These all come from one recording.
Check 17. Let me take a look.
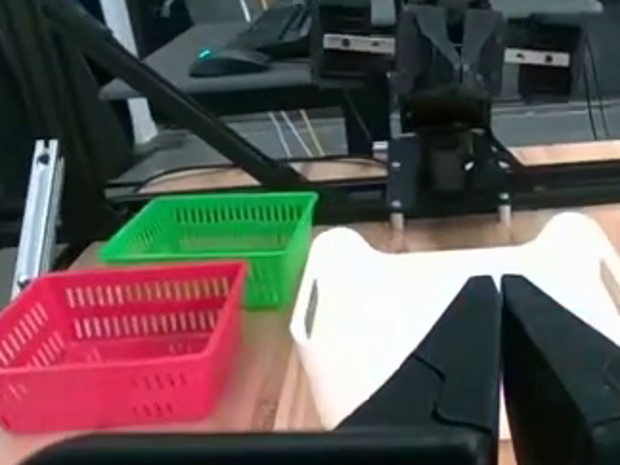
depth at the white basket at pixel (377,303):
437 millimetres.
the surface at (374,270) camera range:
437 millimetres.
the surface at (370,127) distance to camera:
926 millimetres.
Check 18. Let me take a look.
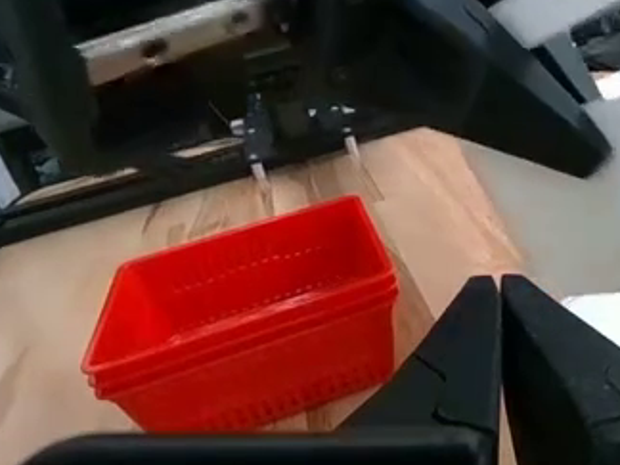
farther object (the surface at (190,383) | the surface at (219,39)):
The surface at (190,383).
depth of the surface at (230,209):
655 millimetres.
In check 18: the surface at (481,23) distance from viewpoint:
127 millimetres.
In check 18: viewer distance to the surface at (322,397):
352 millimetres.
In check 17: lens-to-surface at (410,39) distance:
408 millimetres.
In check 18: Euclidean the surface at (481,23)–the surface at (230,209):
540 millimetres.
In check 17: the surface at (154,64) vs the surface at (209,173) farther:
The surface at (154,64).
